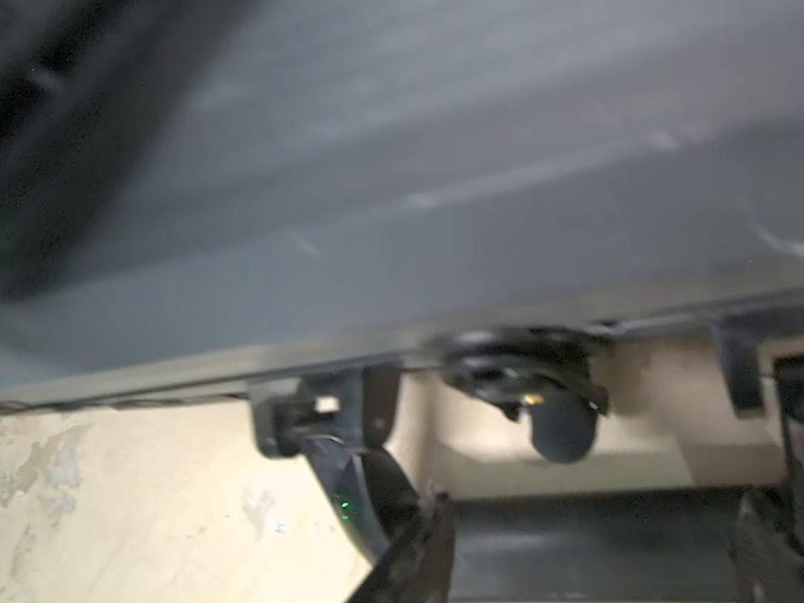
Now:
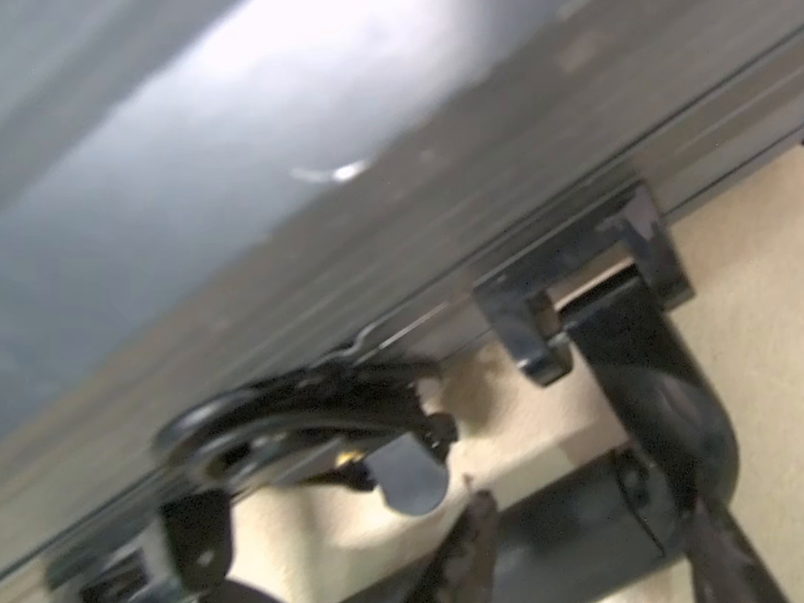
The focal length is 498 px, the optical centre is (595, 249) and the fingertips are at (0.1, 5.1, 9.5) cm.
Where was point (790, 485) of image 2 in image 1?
out of view
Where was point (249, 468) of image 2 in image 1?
[491, 388]
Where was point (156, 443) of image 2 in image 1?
[430, 342]
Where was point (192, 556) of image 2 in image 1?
[371, 417]
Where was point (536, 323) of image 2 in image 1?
[754, 371]
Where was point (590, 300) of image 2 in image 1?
out of view
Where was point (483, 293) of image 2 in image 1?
[729, 322]
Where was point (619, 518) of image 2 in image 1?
[719, 549]
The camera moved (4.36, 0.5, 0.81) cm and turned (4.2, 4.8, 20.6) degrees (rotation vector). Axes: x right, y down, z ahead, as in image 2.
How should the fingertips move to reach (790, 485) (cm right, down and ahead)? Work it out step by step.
Same point in image 1: out of view, so can't triangulate
Depth ~ 12.0 cm
Right of the camera ~ 4.7 cm
Down from the camera ~ 5.3 cm
Offset = (right, down, depth) - fingertips = (4.7, 5.3, 12.0) - (0.1, 5.1, 9.5) = (4.6, 0.2, 2.5) cm
Would the fingertips close on that exact spot? no
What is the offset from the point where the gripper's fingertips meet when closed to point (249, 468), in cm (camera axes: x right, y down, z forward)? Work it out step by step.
Same point in image 1: (491, 388)
Lens distortion: small
Without the rotation = (491, 388) rotated by (-4.2, -4.8, -20.6) degrees = (509, 467)
Disparity in x = 509 - 249 = 260 px
Pixels from centre = 509 - 595 = -86 px
Depth = (focal length * move right - pixels from centre * move ahead) / disparity = (498 * 4.36 - (-86) * 0.81) / 260 = (2171.28 - (-69.66)) / 260 = 2240.94 / 260 = 8.6 cm
Right of the camera ~ -6.0 cm
Down from the camera ~ 3.5 cm
Offset = (right, down, depth) - fingertips = (-6.0, 3.5, 8.6) - (0.1, 5.1, 9.5) = (-6.1, -1.6, -0.9) cm
Would the fingertips close on that exact spot? no
